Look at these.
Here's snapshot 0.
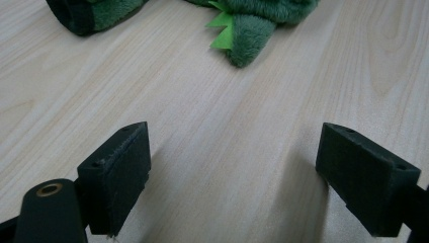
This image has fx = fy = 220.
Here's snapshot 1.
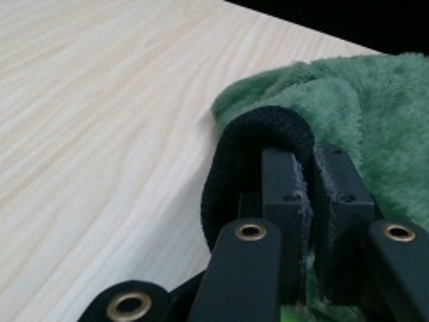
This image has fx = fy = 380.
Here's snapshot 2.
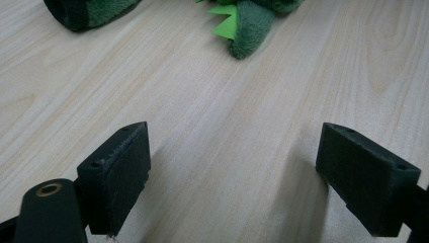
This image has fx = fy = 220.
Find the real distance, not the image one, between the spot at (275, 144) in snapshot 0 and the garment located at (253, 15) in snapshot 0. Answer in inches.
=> 3.0
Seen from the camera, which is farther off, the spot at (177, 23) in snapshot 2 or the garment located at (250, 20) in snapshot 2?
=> spot at (177, 23) in snapshot 2
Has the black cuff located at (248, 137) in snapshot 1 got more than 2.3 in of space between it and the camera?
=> yes
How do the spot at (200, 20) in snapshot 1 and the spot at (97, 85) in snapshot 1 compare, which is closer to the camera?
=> spot at (97, 85) in snapshot 1
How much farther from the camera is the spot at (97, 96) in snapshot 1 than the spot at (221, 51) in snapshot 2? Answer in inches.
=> 6.2
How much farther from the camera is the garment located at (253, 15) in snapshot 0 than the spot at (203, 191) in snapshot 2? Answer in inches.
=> 1.2
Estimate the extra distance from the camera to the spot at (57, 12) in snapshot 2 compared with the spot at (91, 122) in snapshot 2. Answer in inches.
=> 1.0
